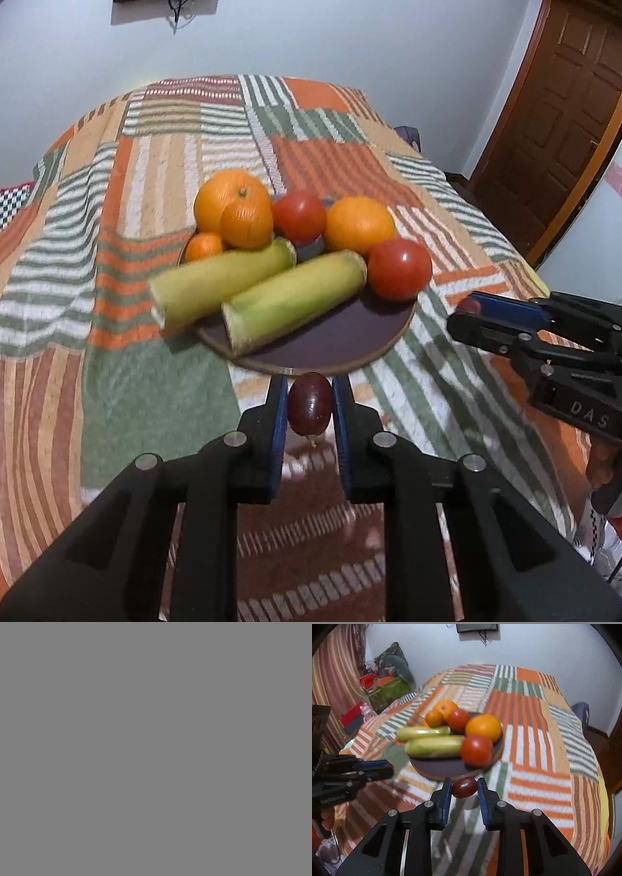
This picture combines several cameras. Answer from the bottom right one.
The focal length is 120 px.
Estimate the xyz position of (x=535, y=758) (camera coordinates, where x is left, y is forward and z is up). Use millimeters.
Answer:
(-126, 183, -9)

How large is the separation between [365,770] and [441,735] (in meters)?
0.15

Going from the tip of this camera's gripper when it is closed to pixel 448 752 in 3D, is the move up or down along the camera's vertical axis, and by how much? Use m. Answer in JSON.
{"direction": "up", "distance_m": 0.037}

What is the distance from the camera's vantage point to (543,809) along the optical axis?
0.411 feet

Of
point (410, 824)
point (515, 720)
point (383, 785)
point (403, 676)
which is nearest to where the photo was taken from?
point (410, 824)

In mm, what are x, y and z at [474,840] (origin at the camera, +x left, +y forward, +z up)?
(-13, 114, -105)

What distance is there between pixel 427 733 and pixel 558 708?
0.42m

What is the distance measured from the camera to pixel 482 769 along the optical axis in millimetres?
176

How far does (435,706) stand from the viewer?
0.841ft

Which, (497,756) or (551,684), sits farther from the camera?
(551,684)

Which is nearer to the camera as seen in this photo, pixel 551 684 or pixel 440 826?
pixel 440 826

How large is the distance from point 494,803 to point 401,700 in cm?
100.8

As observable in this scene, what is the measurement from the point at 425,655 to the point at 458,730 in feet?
4.71

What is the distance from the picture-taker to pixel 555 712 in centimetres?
28.5

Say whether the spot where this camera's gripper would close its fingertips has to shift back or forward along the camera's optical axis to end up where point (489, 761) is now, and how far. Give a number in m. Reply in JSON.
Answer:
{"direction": "forward", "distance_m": 0.040}

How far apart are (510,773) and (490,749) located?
53 millimetres

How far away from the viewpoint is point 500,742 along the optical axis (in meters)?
0.20

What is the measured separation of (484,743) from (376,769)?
5.74 inches

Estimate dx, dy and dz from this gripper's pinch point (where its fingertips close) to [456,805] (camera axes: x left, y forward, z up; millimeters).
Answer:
(11, 22, -35)

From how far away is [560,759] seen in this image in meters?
0.17

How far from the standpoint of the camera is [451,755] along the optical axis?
20.4 centimetres

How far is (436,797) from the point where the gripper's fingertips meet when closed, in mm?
47

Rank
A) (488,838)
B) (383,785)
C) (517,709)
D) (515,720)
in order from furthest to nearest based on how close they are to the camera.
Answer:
(517,709)
(515,720)
(383,785)
(488,838)

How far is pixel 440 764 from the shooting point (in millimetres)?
207

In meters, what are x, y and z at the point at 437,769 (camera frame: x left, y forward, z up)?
(0.044, 0.196, -0.028)

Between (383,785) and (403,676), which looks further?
(403,676)

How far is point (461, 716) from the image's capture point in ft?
0.71
